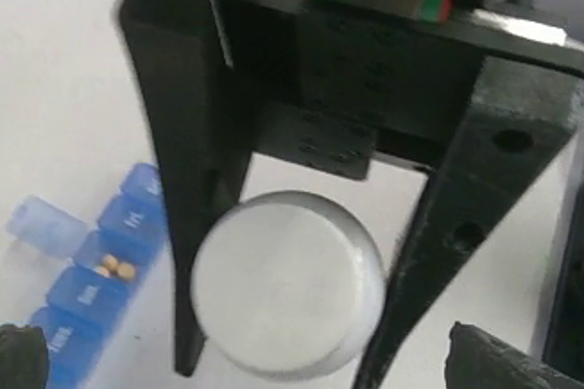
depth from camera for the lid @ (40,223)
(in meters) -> 0.40 m
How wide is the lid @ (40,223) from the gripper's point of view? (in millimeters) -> 28 mm
